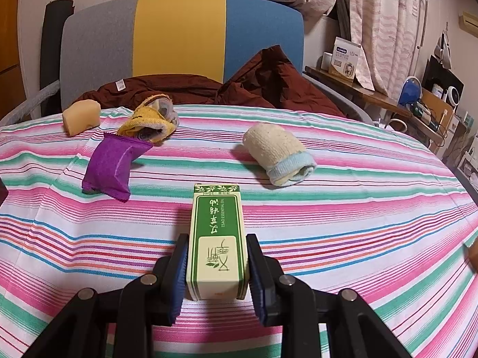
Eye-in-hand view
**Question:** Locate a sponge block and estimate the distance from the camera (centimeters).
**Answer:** 81,116, 24.6 cm

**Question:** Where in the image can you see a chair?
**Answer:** 180,37

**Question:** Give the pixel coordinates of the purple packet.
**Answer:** 112,164

